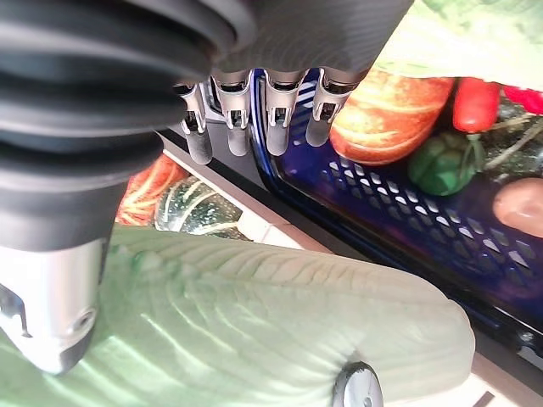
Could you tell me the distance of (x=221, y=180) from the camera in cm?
42.7

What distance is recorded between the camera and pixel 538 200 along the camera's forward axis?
1.091ft

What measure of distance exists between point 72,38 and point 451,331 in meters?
0.203

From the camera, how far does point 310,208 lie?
1.314ft

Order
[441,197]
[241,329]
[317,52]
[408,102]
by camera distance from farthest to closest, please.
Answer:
1. [441,197]
2. [408,102]
3. [241,329]
4. [317,52]

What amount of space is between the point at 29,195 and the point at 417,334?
0.554ft

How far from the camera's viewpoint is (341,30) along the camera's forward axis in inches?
2.75

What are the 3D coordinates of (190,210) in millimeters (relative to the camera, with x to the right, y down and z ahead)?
(-110, -9, 431)

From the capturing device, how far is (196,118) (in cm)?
14.9

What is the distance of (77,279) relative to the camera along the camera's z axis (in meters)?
0.064

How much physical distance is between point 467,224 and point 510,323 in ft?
0.456

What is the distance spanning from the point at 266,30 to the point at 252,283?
85 millimetres

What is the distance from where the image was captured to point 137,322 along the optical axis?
8.9cm

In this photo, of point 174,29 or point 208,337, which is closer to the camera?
point 174,29

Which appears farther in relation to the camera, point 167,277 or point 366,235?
point 366,235

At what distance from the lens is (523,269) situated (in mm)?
343

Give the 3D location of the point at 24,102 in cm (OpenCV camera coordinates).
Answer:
(-3.5, -1.7, 4.0)

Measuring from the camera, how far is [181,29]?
4.7 cm

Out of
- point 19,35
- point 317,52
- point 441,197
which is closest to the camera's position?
point 19,35

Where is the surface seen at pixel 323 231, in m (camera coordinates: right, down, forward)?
(0.087, 0.021, 0.358)

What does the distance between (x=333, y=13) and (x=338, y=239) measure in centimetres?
32.1

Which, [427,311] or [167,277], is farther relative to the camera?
[427,311]
